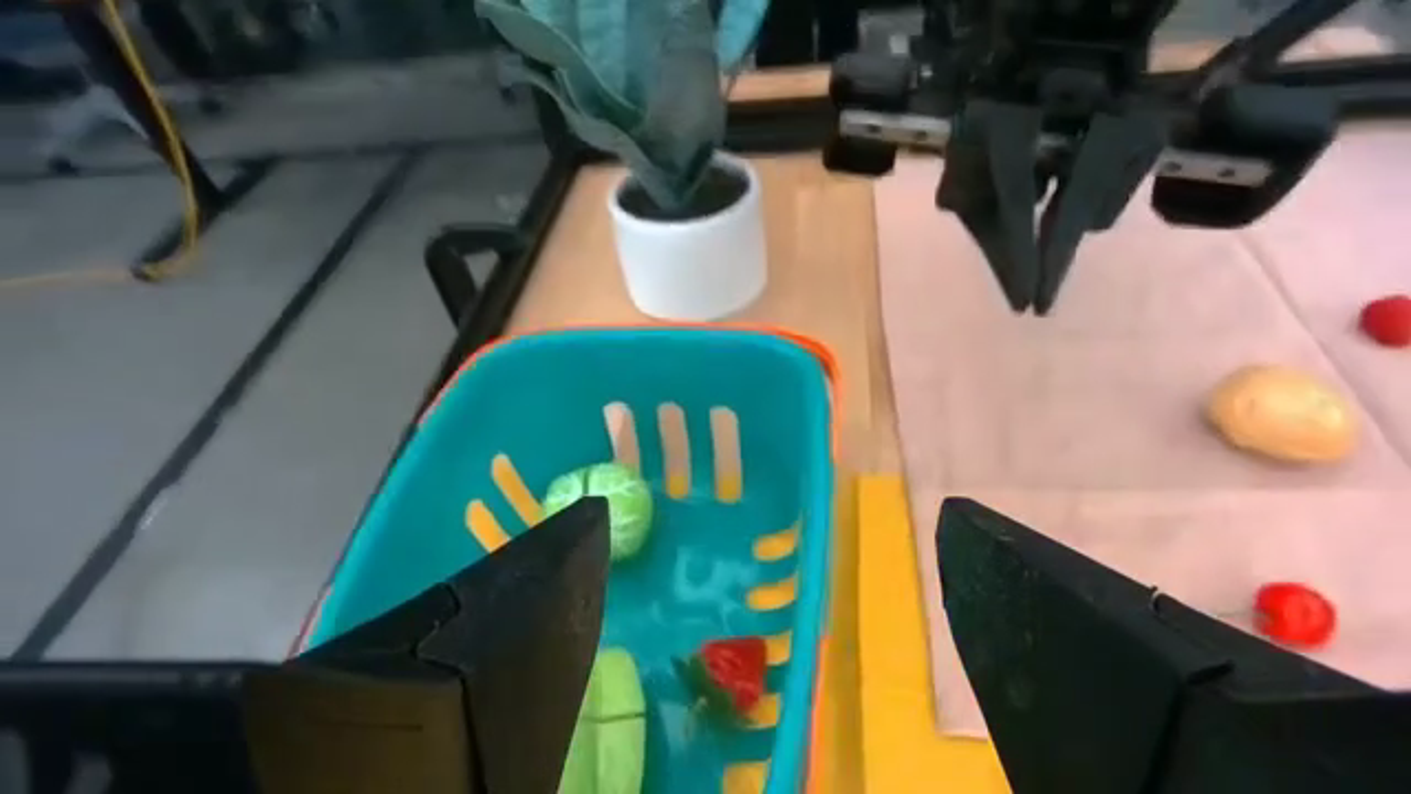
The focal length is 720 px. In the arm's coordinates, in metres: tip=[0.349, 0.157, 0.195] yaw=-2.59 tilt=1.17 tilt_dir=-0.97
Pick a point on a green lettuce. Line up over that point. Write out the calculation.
Green lettuce: at (627, 506)
Spot straight below the gripper: below the picture
Offset right in the picture: about -0.070 m
Offset up in the picture: about 0.138 m
Picture right, in the arm's axes = (cos(yaw), sin(yaw)) = (cos(-2.59), sin(-2.59)) = (-0.852, -0.524)
Picture up, in the arm's axes = (-sin(yaw), cos(yaw)) = (0.524, -0.852)
Move = offset right * picture right + offset up * picture up = -0.070 * (-0.852, -0.524) + 0.138 * (0.524, -0.852) = (0.132, -0.081) m
Goal = tip + move = (0.349, 0.157) + (0.132, -0.081) = (0.481, 0.076) m
Length of the move = sqrt(0.132^2 + (-0.081)^2) = 0.155 m
Lined up already (within 0.02 m)? 0.155 >= 0.02, so no
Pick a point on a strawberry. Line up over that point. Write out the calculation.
Strawberry: at (728, 667)
Spot straight below the gripper: below the picture
Offset right in the picture: about -0.029 m
Offset up in the picture: about 0.071 m
Picture right, in the arm's axes = (cos(yaw), sin(yaw)) = (cos(-2.59), sin(-2.59)) = (-0.852, -0.524)
Picture up, in the arm's axes = (-sin(yaw), cos(yaw)) = (0.524, -0.852)
Move = offset right * picture right + offset up * picture up = -0.029 * (-0.852, -0.524) + 0.071 * (0.524, -0.852) = (0.062, -0.045) m
Goal = tip + move = (0.349, 0.157) + (0.062, -0.045) = (0.411, 0.112) m
Length of the move = sqrt(0.062^2 + (-0.045)^2) = 0.077 m
Lined up already (within 0.02 m)? 0.077 >= 0.02, so no
